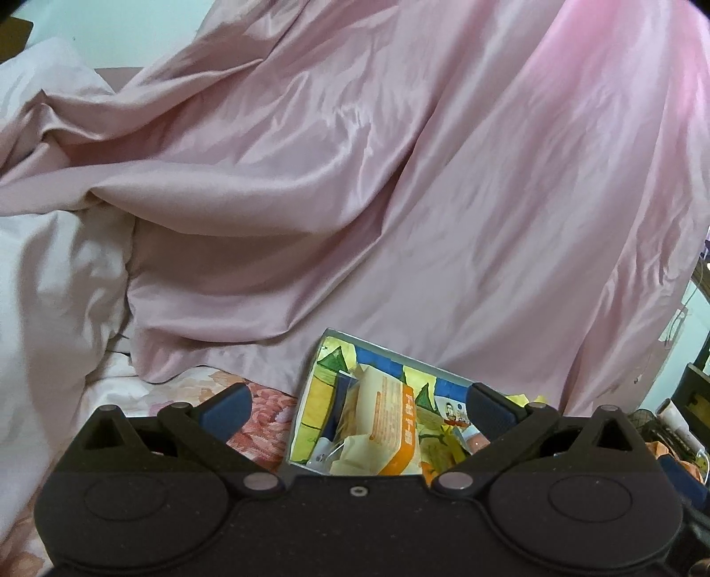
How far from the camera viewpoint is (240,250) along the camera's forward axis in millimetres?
307

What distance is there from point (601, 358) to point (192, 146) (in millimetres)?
807

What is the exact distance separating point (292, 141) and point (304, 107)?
5.9 cm

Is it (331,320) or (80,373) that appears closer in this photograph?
(80,373)

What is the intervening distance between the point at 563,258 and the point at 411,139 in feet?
0.963

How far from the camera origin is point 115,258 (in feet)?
0.754

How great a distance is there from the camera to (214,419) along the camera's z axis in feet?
0.331

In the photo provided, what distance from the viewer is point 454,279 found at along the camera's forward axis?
19.21 inches

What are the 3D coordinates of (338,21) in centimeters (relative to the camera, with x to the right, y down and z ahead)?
(-2.6, -37.5, 31.8)

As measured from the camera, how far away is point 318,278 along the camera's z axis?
0.378 m

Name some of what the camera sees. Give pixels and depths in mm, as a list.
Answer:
- colorful snack box (355, 351): 447 mm
- floral bedsheet (266, 409): 293 mm
- orange-and-cream packet (391, 426): 244 mm

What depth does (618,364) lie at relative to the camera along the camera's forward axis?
1.762ft

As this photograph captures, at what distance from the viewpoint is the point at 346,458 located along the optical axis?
0.217 meters

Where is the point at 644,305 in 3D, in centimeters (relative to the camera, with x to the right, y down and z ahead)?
(59.5, -0.1, 50.0)

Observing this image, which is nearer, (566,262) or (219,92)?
(219,92)

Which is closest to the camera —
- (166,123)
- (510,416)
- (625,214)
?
(510,416)

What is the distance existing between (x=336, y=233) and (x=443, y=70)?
303mm

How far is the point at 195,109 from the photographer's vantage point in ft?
1.019
